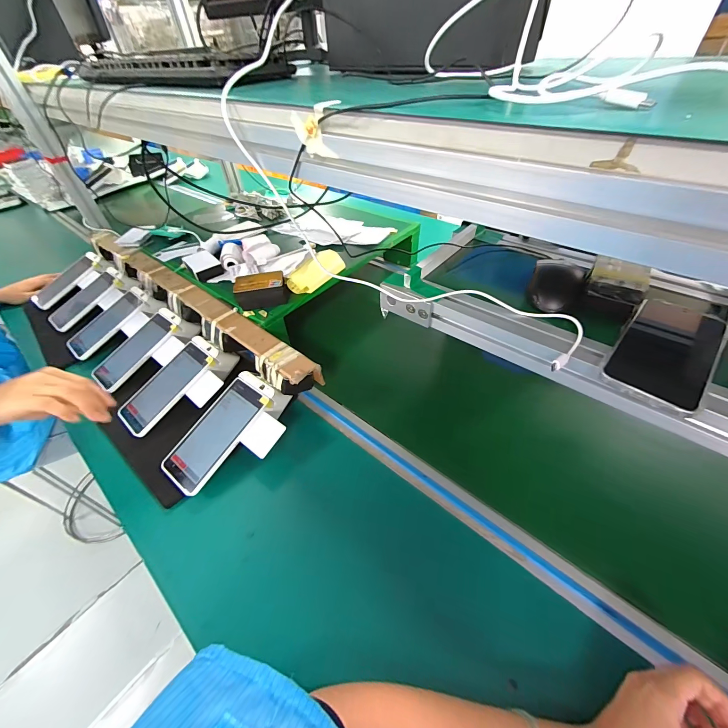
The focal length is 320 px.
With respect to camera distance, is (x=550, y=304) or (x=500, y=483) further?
(x=500, y=483)

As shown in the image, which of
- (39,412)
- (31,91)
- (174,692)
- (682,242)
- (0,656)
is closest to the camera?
(682,242)

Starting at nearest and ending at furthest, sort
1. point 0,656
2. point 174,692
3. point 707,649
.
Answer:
1. point 174,692
2. point 707,649
3. point 0,656

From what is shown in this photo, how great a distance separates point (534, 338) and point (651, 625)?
32.2 centimetres

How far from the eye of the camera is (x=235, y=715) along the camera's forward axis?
0.760 feet

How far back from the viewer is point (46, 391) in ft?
1.225

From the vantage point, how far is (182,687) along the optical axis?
0.790 feet

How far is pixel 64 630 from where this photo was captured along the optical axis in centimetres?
91.1

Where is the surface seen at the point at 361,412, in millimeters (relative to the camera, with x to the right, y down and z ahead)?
(-8, 128, 867)

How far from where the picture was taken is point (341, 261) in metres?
0.674

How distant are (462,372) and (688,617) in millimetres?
534

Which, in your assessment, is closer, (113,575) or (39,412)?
(39,412)

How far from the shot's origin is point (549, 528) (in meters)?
0.657

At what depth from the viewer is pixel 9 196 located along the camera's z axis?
4.987ft

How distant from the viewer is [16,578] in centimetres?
106.1

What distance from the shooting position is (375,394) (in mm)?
867

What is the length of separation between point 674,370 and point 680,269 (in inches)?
12.11

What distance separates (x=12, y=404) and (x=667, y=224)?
1.981 feet

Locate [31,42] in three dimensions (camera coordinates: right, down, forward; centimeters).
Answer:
(-84.1, -81.3, 80.3)

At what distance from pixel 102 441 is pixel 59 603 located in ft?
3.596

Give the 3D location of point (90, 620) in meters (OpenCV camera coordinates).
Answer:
(-0.806, 0.754, 0.953)

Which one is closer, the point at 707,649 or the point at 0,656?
the point at 707,649

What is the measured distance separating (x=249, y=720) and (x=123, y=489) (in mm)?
380
